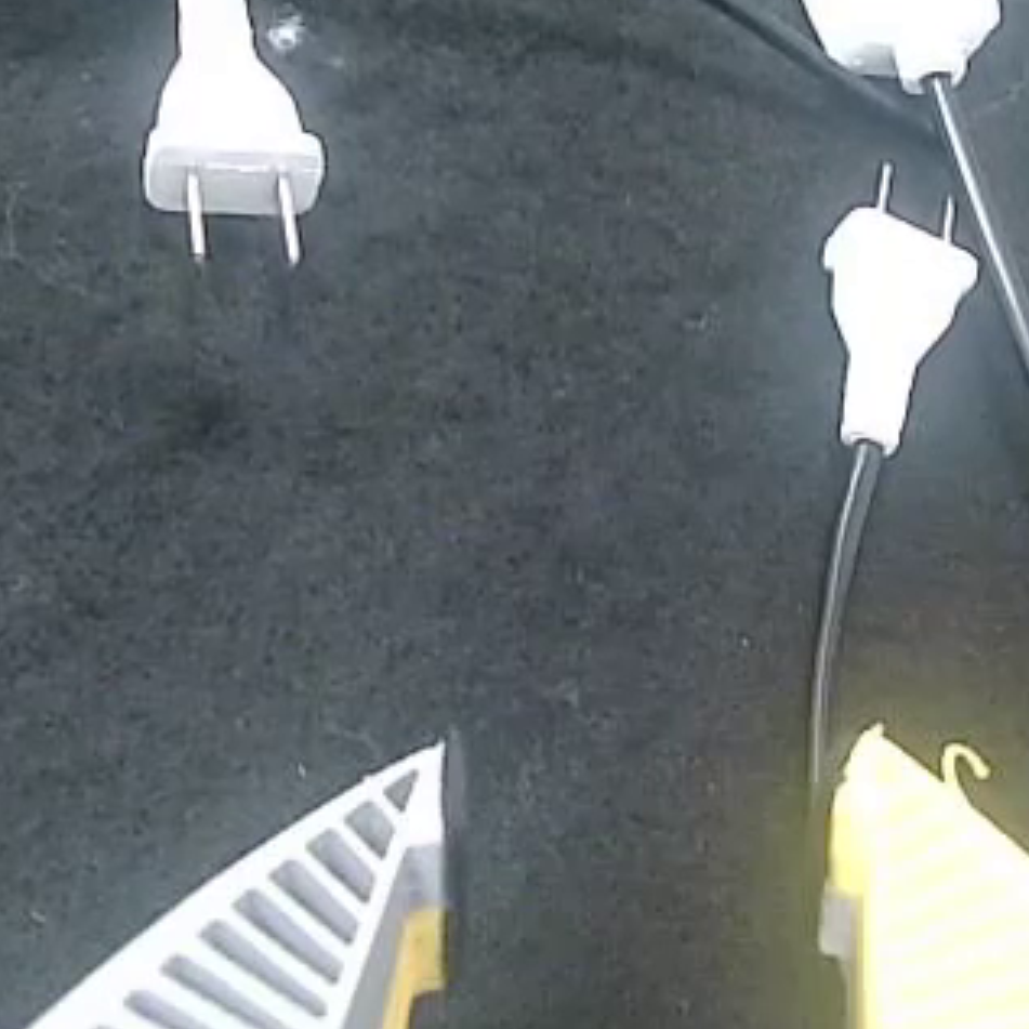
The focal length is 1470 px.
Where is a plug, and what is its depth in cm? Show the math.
Pixel: (228, 147)
Edges: (161, 105), (316, 138)
Span in pixels = √((316 − 161)² + (138 − 105)²) = 158 px
Physical span ≈ 2.1 cm
Depth = focal length × physical span / span in pixels = 1470 × 2.1 / 158 = 19.5 cm
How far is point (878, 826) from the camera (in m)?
0.124
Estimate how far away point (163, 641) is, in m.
0.183
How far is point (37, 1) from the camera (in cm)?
21.2
